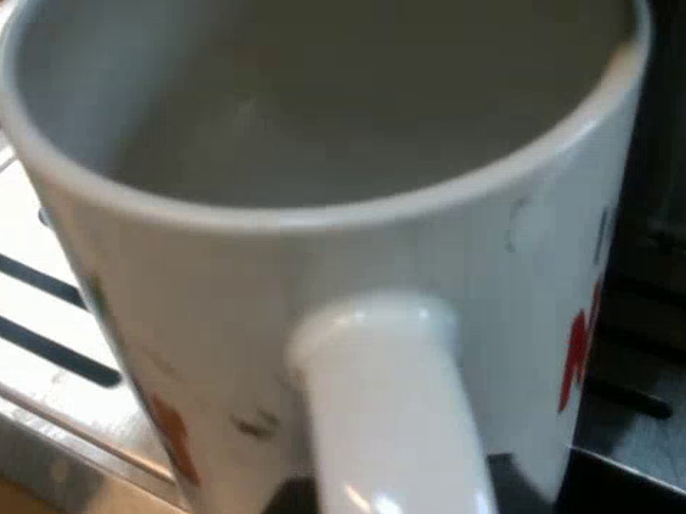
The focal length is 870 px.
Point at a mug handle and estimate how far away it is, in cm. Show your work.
Position in the image: (401, 465)
Edge pixels: (319, 502), (488, 471)
Apparent size = √((488 - 319)² + (502 - 471)²) = 172 px
Real size ≈ 1.7 cm
Depth = focal length × real size / apparent size = 870 × 1.7 / 172 = 8.6 cm
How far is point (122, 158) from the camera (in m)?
0.15
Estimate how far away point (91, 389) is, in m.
0.20
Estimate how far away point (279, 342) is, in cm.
10.4
